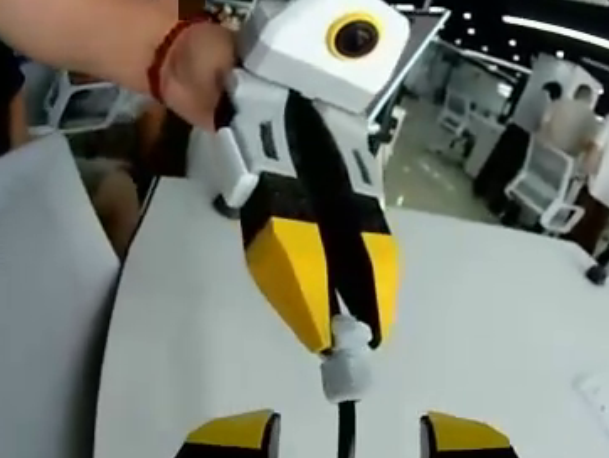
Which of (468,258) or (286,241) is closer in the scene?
(286,241)

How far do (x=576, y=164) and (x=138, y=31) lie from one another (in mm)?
2960

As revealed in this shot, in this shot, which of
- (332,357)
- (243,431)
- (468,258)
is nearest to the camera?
(243,431)

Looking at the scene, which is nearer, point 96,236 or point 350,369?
point 350,369

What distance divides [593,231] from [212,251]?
2.966 m

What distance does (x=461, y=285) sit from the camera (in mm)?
512

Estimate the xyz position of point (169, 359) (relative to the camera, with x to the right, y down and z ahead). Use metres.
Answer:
(-0.121, 0.112, 0.283)

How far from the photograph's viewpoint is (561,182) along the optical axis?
203.4 cm

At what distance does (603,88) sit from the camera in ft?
10.724

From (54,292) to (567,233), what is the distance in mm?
3076

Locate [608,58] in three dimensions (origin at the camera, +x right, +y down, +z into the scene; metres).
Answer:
(3.877, -2.338, 2.985)

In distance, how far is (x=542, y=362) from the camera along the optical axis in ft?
1.288

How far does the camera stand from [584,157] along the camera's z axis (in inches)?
83.02

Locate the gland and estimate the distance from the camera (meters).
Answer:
(349, 367), 0.107 meters

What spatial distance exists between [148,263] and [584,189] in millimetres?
2999

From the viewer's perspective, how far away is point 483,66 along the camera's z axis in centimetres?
430.7

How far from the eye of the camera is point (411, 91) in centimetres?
502.1

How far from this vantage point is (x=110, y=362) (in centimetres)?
25.9
